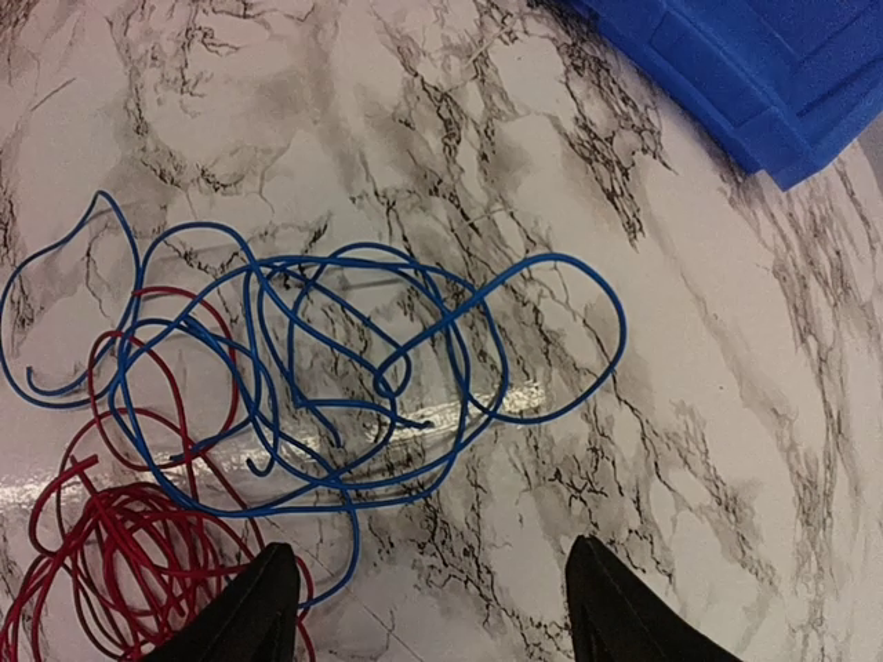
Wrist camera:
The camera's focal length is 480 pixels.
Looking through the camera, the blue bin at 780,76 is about 0.265 m away.
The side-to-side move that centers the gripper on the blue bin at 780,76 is 0.273 m right.
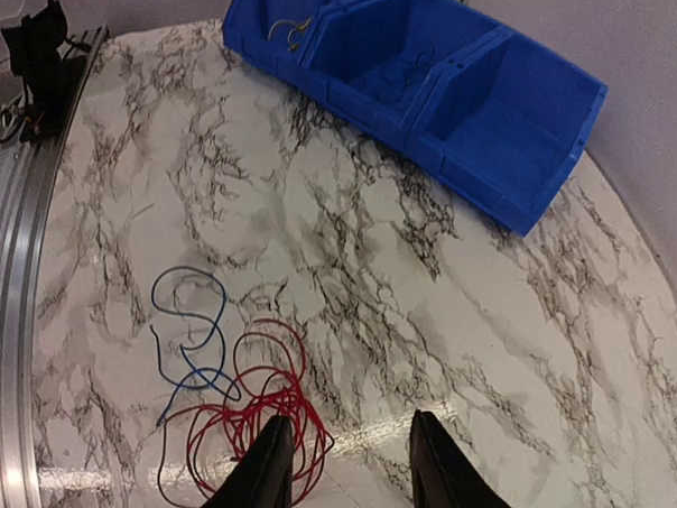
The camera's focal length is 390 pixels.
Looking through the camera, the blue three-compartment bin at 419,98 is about 0.356 m away.
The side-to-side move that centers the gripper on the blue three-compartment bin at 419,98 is 0.069 m right.
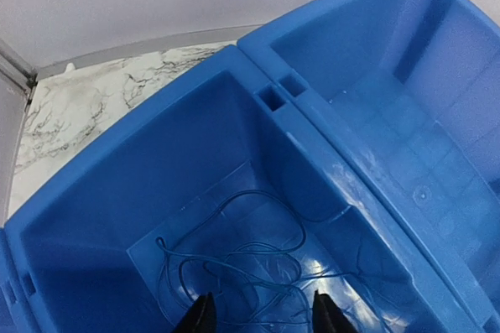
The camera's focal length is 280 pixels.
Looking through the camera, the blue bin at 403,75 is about 0.223 m away.
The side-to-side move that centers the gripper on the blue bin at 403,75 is 0.126 m right.
